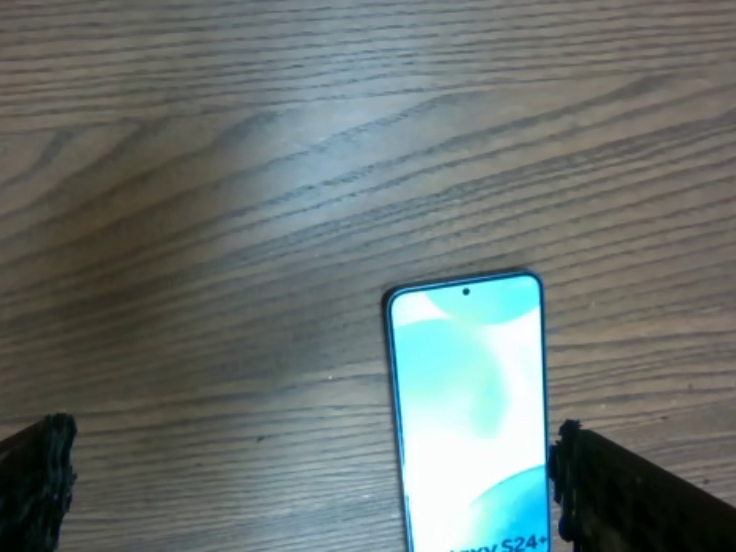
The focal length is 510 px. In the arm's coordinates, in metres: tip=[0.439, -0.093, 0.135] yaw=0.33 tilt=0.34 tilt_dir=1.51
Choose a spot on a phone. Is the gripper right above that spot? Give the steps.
Phone: at (463, 323)
Spot straight below the gripper: (275, 299)
Offset right in the picture ≈ 0.086 m
Offset up in the picture ≈ -0.011 m
Picture right, in the arm's axes = (cos(yaw), sin(yaw)) = (cos(0.33), sin(0.33)) = (0.946, 0.324)
Picture up, in the arm's axes = (-sin(yaw), cos(yaw)) = (-0.324, 0.946)
Move = offset right × picture right + offset up × picture up = 0.086 × (0.946, 0.324) + (-0.011) × (-0.324, 0.946) = (0.085, 0.017) m
Goal = tip + move = (0.439, -0.093) + (0.085, 0.017) = (0.524, -0.076) m
Length of the move = √(0.085² + 0.017²) = 0.087 m
Lined up (within 0.02 m)? 0.087 ≥ 0.02, so no
